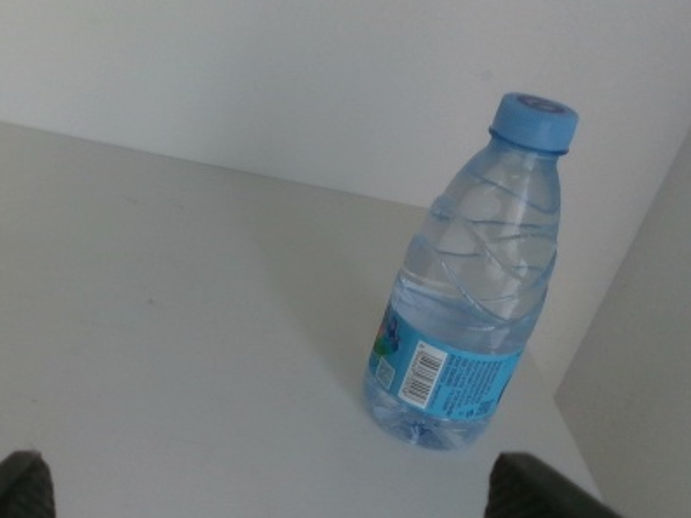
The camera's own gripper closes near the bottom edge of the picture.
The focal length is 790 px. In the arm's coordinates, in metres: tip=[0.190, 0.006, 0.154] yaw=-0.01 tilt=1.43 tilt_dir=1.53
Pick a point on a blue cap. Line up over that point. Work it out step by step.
Blue cap: pixel (536, 120)
Spot straight below the gripper: below the image
Error right in the image ≈ 0.113 m
Error up in the image ≈ 0.220 m
Image right, in the arm's axes = (cos(yaw), sin(yaw)) = (cos(-0.01), sin(-0.01)) = (1.000, -0.010)
Image up, in the arm's axes = (-sin(yaw), cos(yaw)) = (0.010, 1.000)
Move = error right × image right + error up × image up = 0.113 × (1.000, -0.010) + 0.220 × (0.010, 1.000) = (0.115, 0.219) m
Target = tip + move = (0.190, 0.006) + (0.115, 0.219) = (0.305, 0.225) m
Distance to move = √(0.115² + 0.219²) = 0.247 m
Already lined up (within 0.02 m)? 0.247 ≥ 0.02, so no
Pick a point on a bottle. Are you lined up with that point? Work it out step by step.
Bottle: pixel (483, 251)
Spot straight below the gripper: below the image
Error right in the image ≈ 0.112 m
Error up in the image ≈ 0.219 m
Image right, in the arm's axes = (cos(yaw), sin(yaw)) = (cos(-0.01), sin(-0.01)) = (1.000, -0.010)
Image up, in the arm's axes = (-sin(yaw), cos(yaw)) = (0.010, 1.000)
Move = error right × image right + error up × image up = 0.112 × (1.000, -0.010) + 0.219 × (0.010, 1.000) = (0.114, 0.218) m
Target = tip + move = (0.190, 0.006) + (0.114, 0.218) = (0.304, 0.224) m
Distance to move = √(0.114² + 0.218²) = 0.246 m
Lined up (within 0.02 m)? 0.246 ≥ 0.02, so no
